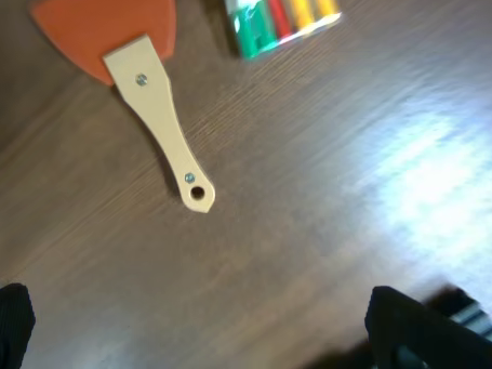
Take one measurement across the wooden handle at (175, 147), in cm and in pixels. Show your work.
Actual size ≈ 13.0 cm
Endpoints: (124, 45), (207, 211)
Apparent size = sqrt((207 - 124)^2 + (211 - 45)^2) = 186 px
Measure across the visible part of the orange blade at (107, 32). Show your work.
Actual size ≈ 9.0 cm
Endpoints: (43, 32), (175, 32)
Apparent size = 175 - 43 = 132 px
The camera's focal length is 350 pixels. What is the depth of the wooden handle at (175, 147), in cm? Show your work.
Distance from the camera = focal length * actual size / apparent size = 350 * 13.0 / 186 = 24.5 cm
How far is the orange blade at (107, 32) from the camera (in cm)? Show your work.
Distance from the camera = focal length * actual size / apparent size = 350 * 9.0 / 132 = 23.9 cm
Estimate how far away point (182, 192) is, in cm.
25.8
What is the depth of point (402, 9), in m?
0.241
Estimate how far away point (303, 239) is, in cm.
28.5
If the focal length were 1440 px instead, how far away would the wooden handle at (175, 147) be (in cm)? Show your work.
Distance from the camera = focal length * actual size / apparent size = 1440 * 13.0 / 186 = 100.6 cm
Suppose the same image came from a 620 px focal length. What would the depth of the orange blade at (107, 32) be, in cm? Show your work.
Distance from the camera = focal length * actual size / apparent size = 620 * 9.0 / 132 = 42.3 cm
